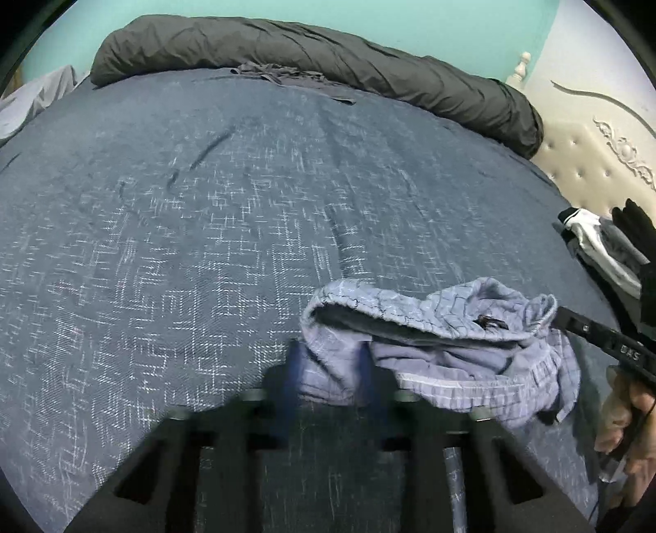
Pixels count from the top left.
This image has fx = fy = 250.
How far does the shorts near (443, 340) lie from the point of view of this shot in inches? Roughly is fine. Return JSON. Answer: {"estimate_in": 5}
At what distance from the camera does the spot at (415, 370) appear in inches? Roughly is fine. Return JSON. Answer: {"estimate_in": 5}
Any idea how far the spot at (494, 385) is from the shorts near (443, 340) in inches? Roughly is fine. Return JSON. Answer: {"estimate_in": 2}
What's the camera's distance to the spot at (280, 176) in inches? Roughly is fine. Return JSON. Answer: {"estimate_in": 9}
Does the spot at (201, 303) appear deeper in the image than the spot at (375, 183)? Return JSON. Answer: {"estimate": false}
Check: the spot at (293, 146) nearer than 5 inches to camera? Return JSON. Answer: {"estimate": false}
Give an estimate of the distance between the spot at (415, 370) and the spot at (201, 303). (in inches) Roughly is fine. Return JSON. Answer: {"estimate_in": 5}
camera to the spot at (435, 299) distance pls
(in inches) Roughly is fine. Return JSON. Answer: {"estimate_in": 6}
